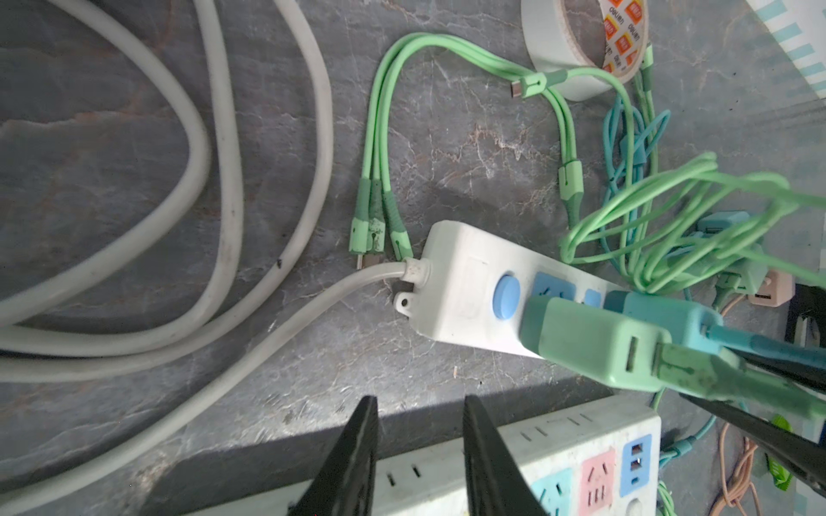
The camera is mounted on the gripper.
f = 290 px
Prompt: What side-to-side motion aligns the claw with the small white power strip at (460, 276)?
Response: right by 0.018 meters

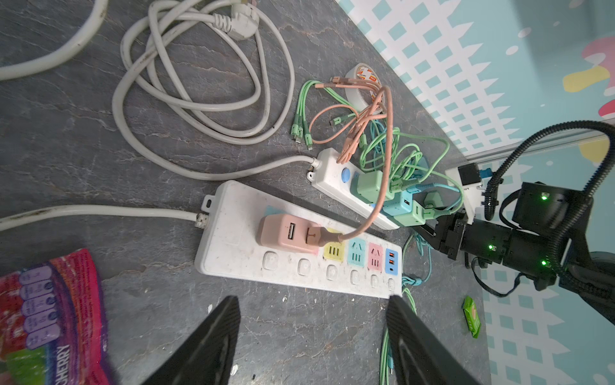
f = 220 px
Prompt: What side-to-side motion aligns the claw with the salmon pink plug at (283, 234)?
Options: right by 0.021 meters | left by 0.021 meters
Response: left by 0.021 meters

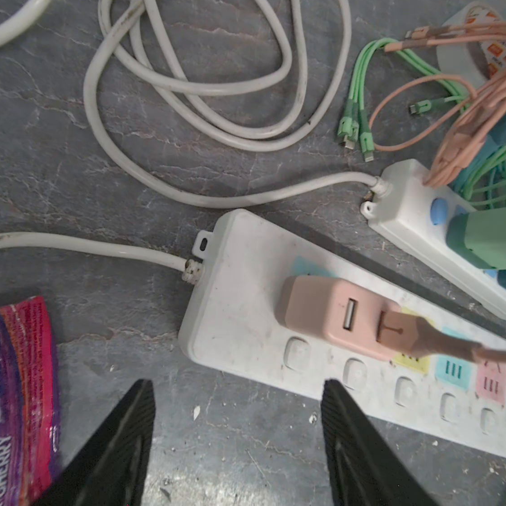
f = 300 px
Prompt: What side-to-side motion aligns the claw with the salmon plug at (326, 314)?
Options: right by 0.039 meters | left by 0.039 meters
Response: right by 0.039 meters

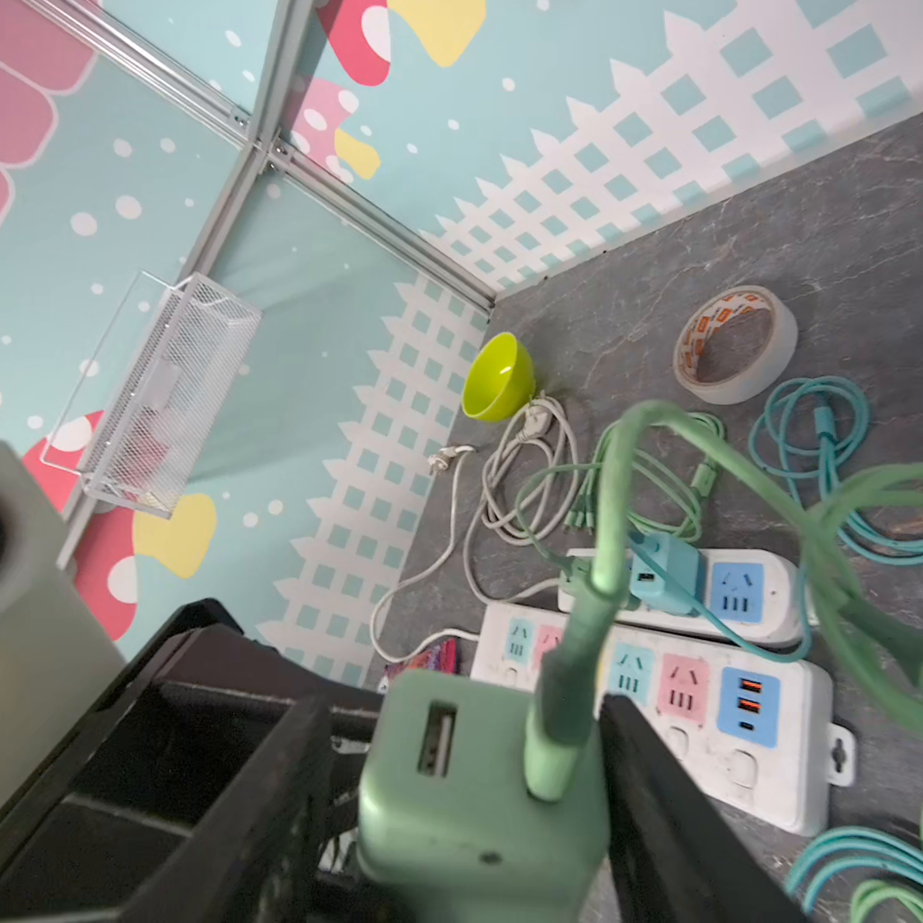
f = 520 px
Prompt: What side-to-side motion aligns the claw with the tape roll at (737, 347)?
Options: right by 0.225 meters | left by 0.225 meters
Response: right by 0.225 meters

